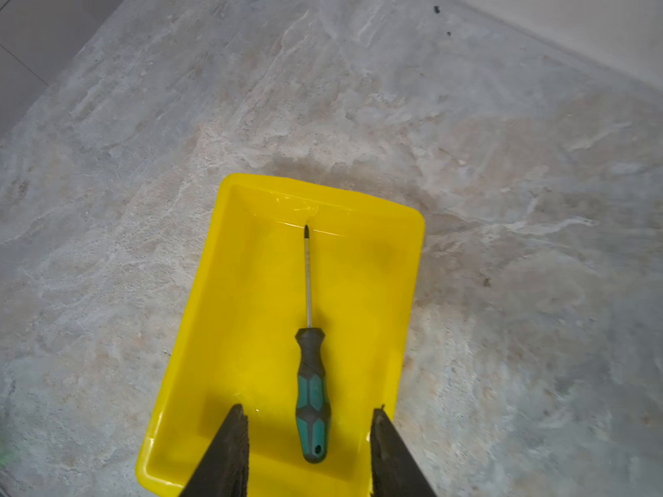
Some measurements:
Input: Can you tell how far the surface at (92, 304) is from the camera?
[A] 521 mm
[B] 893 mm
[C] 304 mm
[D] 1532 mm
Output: C
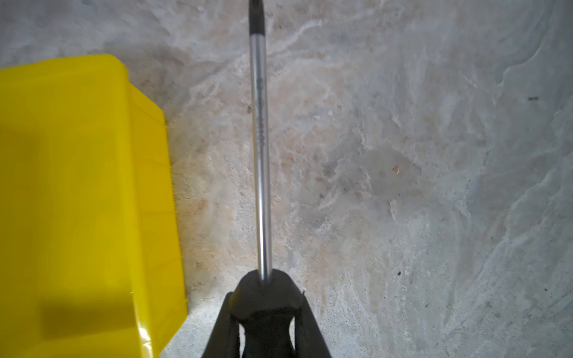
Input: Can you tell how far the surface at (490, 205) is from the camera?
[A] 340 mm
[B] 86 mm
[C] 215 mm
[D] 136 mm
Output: C
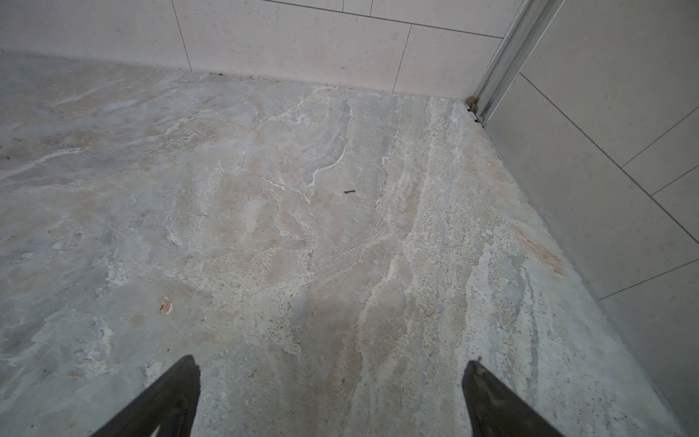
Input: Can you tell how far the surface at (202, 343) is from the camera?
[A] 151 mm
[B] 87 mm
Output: A
